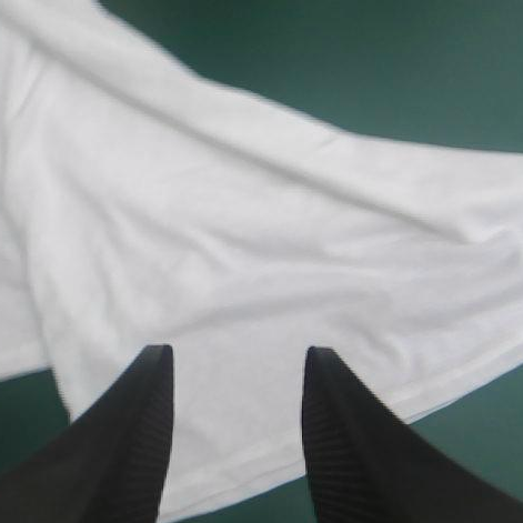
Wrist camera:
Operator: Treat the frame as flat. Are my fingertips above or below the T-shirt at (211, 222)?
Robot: below
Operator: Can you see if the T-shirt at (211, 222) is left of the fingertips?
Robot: yes
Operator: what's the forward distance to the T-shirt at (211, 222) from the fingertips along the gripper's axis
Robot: about 0.244 metres
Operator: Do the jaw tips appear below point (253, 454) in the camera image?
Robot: no
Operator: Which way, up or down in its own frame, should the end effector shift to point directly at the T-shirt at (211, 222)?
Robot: down
